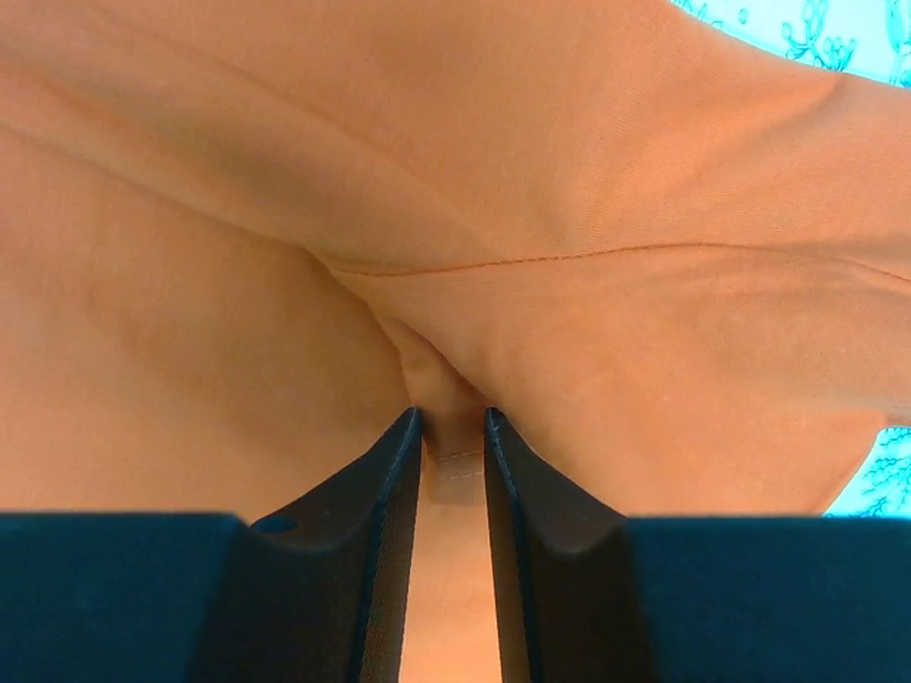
How far should you strafe to line up with the cloth at (x=292, y=221)? Report lengths in mm.
Answer:
Left by 34 mm
How far in the gripper's pointing direction does the cloth at (x=292, y=221) lie beyond the fingertips? Report lengths in mm.
Answer:
~18 mm
